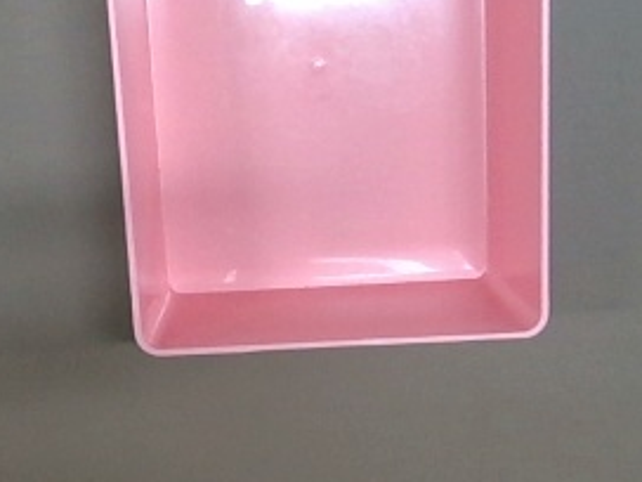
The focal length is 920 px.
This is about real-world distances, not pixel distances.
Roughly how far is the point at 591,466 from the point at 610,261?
0.151 meters

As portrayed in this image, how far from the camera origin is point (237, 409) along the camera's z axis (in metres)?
0.655

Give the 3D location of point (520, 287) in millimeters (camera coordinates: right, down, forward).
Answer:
(119, 28, 577)

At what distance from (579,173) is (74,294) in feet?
1.157

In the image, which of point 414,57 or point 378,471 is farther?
point 378,471

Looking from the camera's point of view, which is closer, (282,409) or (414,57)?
(414,57)

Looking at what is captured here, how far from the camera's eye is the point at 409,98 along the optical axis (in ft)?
2.006

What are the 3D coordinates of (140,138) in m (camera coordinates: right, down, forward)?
(-0.112, -0.063, 0.554)

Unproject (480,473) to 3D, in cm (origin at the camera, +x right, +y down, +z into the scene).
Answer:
(11.2, 16.7, 67.7)

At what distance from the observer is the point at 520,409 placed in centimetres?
66.7

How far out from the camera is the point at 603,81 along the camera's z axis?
2.028 ft

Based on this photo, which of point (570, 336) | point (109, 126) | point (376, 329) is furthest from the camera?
point (570, 336)

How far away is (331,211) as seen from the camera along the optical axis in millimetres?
626

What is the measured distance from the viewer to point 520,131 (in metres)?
0.561

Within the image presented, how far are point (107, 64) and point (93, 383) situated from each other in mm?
227

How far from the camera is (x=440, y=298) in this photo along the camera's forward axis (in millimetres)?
606

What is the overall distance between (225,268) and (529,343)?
0.217m

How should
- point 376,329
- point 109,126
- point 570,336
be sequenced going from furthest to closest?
point 570,336 > point 109,126 > point 376,329

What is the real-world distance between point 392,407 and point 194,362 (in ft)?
0.473

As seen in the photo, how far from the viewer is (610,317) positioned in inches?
25.80

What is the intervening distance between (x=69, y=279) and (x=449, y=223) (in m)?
0.264

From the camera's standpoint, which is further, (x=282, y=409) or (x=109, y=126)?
(x=282, y=409)

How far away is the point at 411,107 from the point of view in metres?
0.613
